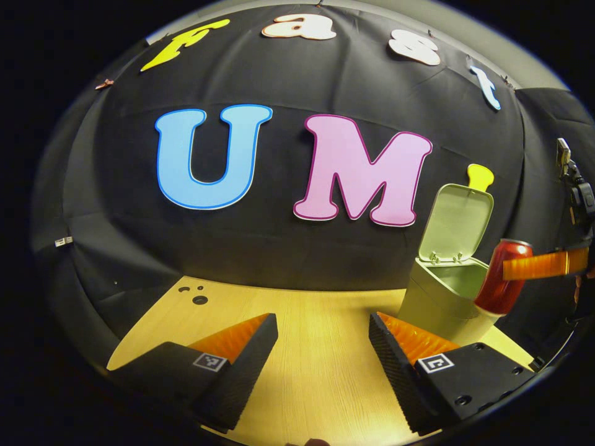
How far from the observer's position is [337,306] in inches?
22.57

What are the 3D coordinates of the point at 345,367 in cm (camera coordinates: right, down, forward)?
(9.6, 37.4, 32.9)

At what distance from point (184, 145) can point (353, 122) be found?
443 mm

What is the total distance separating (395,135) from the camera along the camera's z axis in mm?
434

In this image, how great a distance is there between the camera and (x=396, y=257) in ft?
1.904

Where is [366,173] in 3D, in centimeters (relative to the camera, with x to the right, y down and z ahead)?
(17.4, -14.7, 47.2)

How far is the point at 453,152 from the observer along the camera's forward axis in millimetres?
431

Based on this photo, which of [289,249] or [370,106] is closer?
[370,106]

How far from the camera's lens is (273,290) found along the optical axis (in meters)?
0.649

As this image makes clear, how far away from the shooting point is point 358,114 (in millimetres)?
419

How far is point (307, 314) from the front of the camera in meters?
0.541

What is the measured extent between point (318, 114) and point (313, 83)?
0.376ft

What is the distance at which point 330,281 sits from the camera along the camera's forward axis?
2.018 feet

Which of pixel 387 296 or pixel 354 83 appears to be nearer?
pixel 354 83

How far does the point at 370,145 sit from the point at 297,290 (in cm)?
56.3

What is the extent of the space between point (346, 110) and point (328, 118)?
5.6 cm
